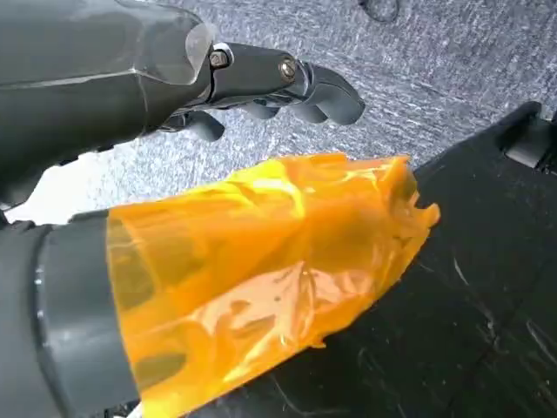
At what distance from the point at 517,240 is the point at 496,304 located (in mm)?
23

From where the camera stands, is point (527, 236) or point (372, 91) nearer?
point (527, 236)

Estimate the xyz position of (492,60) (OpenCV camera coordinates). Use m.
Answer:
(0.254, -0.177, 0.461)

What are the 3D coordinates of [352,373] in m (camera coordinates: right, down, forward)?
(0.014, 0.031, 0.073)

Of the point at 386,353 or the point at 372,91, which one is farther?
the point at 372,91

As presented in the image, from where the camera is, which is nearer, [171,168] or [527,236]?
[527,236]

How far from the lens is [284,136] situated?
65.5 centimetres

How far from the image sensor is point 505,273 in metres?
0.090

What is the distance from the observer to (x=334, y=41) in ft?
1.905

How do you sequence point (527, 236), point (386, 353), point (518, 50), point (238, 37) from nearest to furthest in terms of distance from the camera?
point (386, 353) < point (527, 236) < point (518, 50) < point (238, 37)

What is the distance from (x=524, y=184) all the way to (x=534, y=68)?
415 mm

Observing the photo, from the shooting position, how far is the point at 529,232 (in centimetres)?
10.0

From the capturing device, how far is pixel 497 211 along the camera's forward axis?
106 mm

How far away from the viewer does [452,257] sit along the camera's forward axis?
93 mm

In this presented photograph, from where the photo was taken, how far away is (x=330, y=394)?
70 millimetres

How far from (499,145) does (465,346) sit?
3.42 inches

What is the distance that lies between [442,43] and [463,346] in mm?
508

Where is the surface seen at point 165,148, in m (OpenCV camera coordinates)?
(-0.258, -0.138, 0.852)

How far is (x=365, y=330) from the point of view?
0.079 metres

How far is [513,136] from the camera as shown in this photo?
0.149 meters

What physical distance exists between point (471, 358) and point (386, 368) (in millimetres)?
17

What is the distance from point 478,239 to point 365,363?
46 millimetres

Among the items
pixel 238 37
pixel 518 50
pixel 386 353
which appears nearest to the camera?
pixel 386 353
